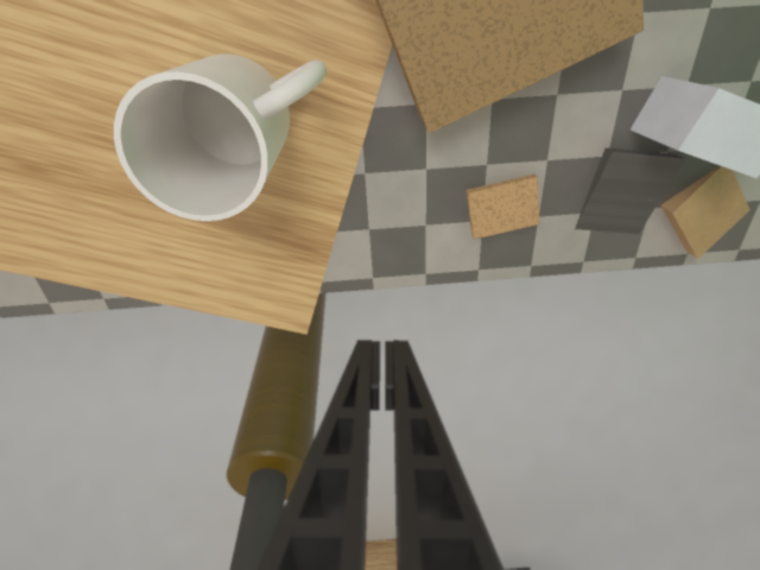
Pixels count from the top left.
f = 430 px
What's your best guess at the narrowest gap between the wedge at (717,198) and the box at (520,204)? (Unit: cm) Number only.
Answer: 9.9
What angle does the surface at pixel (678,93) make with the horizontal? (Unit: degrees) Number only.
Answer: 90
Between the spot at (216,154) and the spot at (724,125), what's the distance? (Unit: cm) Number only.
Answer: 32.0
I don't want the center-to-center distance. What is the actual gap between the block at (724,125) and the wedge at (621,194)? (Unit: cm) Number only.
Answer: 0.5
